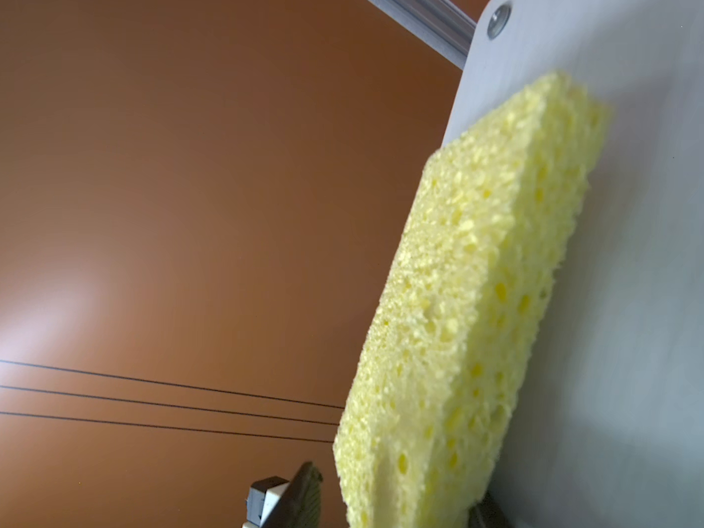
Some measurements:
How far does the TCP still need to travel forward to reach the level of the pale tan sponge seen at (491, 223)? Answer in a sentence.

The along-axis distance from the fingertips to the pale tan sponge seen at (491, 223) works out to 1.4cm.

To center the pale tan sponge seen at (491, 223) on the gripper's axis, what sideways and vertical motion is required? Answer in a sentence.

The sideways and vertical offset from the gripper's axis to the pale tan sponge seen at (491, 223) is 2.6cm right and 6.4cm up.

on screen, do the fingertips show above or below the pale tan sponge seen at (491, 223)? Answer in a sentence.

The fingertips appear below the pale tan sponge seen at (491, 223) in the shot.

